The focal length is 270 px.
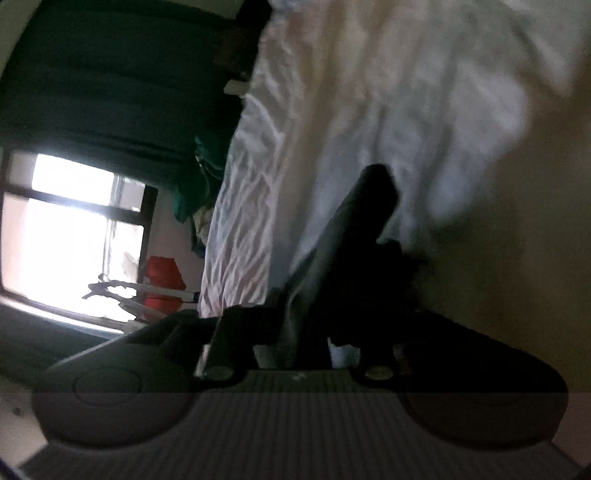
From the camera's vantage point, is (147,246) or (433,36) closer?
(433,36)

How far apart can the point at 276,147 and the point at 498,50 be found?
327 millimetres

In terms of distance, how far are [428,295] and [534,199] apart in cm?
8.4

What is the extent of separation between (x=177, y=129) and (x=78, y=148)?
65.1 centimetres

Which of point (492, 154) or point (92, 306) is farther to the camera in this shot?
point (92, 306)

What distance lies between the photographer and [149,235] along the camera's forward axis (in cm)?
159.8

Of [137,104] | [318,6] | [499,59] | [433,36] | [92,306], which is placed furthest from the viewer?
[92,306]

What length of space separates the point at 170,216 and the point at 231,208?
128.7cm

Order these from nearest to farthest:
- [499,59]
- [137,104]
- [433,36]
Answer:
1. [499,59]
2. [433,36]
3. [137,104]

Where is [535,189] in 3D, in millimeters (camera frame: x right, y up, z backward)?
(118, 21, -100)

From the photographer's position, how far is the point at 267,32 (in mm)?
590

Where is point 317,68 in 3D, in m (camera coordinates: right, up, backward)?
(0.023, 0.232, -0.340)

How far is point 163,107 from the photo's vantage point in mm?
1314

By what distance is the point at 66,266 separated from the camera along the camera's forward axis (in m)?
1.45

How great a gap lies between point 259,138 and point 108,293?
3.432 feet

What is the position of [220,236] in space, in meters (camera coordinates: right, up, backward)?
(-0.157, -0.009, -0.520)

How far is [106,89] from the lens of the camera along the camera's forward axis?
1.15m

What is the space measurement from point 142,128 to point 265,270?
144.6 cm

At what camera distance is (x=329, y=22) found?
1.095ft

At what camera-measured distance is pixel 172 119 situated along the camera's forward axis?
1.35m

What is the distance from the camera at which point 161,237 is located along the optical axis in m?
1.59

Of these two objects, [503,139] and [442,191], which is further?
[442,191]

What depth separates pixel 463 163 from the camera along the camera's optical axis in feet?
0.46
